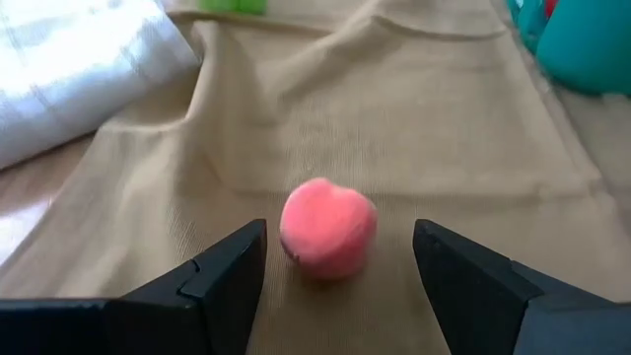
**Question:** How far off are the gripper fingertips from the pink fruit @ (x=327, y=229), in millimetres? Return JSON.
**Answer:** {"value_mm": 16}

